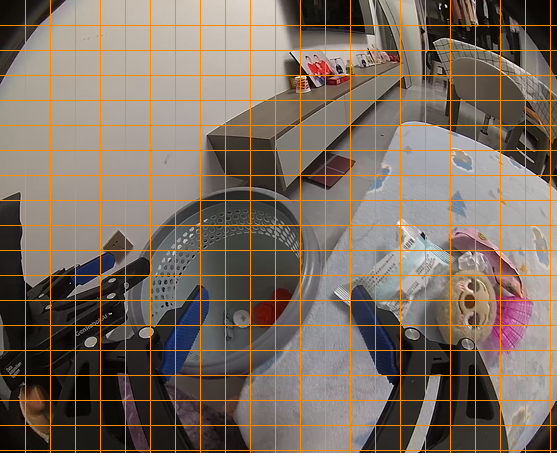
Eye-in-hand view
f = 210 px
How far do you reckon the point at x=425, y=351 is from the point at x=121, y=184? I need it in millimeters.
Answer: 763 mm.
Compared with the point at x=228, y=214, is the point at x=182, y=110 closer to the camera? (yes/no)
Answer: No.
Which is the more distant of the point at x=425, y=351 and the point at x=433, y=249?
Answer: The point at x=433, y=249.
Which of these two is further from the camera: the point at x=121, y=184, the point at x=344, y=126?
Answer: The point at x=344, y=126.
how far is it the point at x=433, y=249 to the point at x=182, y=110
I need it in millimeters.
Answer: 790 mm.
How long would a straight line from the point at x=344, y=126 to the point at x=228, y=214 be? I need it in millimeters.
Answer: 847 mm.
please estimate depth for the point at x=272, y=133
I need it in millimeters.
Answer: 588 mm.
